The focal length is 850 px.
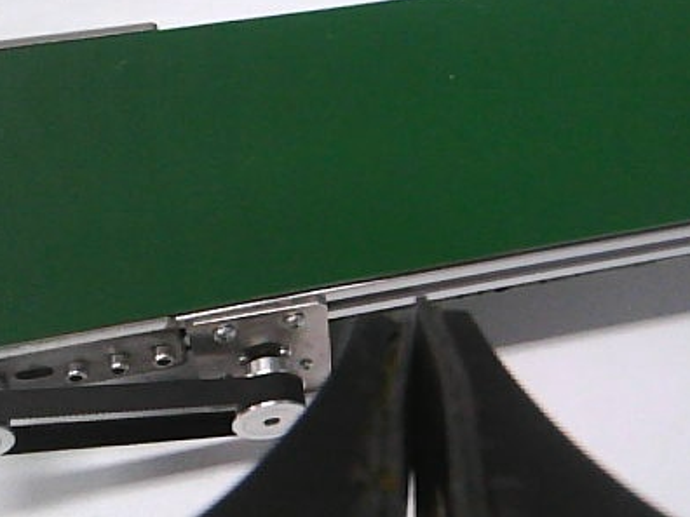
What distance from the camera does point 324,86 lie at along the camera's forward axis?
0.36 m

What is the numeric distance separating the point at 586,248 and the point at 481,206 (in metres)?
0.04

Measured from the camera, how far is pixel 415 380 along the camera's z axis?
0.12 metres

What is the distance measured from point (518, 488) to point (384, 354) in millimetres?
34

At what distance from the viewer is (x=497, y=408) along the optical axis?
91 mm

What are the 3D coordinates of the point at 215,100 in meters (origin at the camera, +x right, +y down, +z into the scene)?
(-0.055, -0.067, 0.363)

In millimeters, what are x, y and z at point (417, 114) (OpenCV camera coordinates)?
(30, -61, 354)

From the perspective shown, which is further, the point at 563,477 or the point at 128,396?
the point at 128,396

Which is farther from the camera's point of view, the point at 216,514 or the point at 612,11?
the point at 612,11

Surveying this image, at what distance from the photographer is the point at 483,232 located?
1.045 ft

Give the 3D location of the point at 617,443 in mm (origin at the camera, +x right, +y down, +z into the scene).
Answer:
(108, 73, 342)

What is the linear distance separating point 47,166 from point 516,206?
0.18 metres

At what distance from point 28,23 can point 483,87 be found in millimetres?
278

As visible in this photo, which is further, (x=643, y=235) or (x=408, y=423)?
(x=643, y=235)

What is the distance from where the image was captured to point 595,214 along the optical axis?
320 mm

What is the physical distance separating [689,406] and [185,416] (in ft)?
0.65

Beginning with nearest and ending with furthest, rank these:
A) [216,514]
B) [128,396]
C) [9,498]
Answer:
[216,514]
[128,396]
[9,498]

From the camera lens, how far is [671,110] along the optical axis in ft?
1.14

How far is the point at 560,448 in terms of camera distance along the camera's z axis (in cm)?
8.2

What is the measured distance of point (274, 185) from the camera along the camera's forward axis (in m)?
0.34

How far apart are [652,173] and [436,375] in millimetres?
256

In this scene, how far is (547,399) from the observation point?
0.35 metres

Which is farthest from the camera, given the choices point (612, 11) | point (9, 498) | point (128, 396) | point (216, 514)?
point (612, 11)
